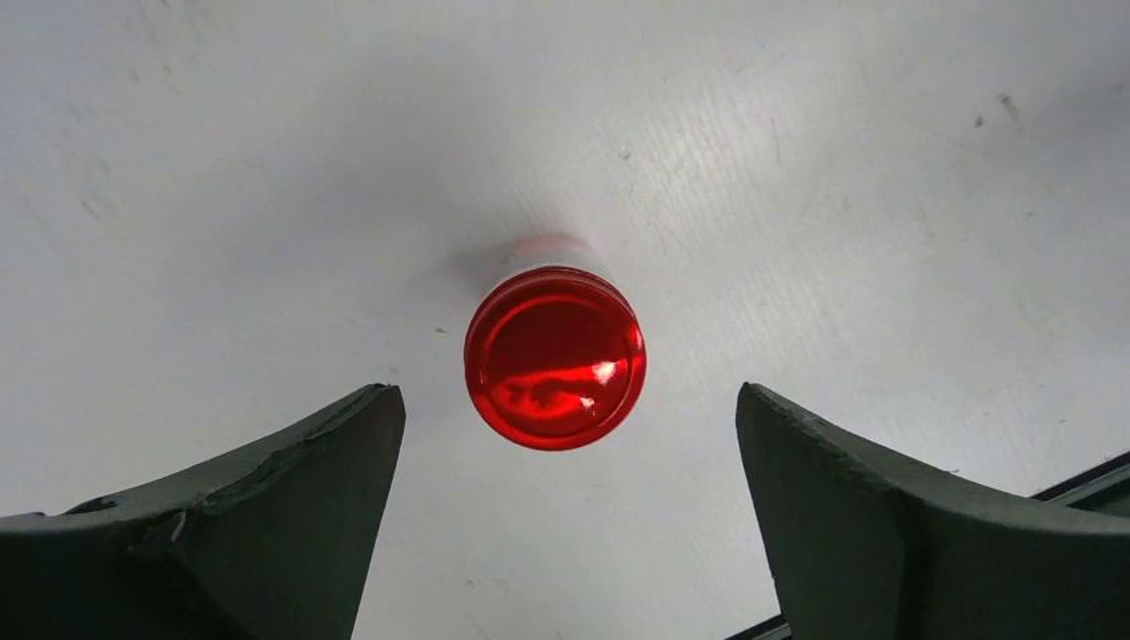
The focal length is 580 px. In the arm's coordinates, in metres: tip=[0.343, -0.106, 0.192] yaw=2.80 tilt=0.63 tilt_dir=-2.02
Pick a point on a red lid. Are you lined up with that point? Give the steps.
Red lid: pixel (555, 360)
Going straight down, the gripper lands at: (557, 343)
Offset right in the image ≈ -0.001 m
Offset up in the image ≈ -0.006 m
Image right, in the arm's axes = (cos(yaw), sin(yaw)) = (cos(2.80), sin(2.80)) = (-0.942, 0.335)
Image up, in the arm's axes = (-sin(yaw), cos(yaw)) = (-0.335, -0.942)
Move = offset right × image right + offset up × image up = -0.001 × (-0.942, 0.335) + (-0.006) × (-0.335, -0.942) = (0.003, 0.005) m
Target = tip + move = (0.343, -0.106) + (0.003, 0.005) = (0.346, -0.101) m
Distance to move = √(0.003² + 0.005²) = 0.006 m
Lined up (within 0.02 m)? 0.006 < 0.02, so yes
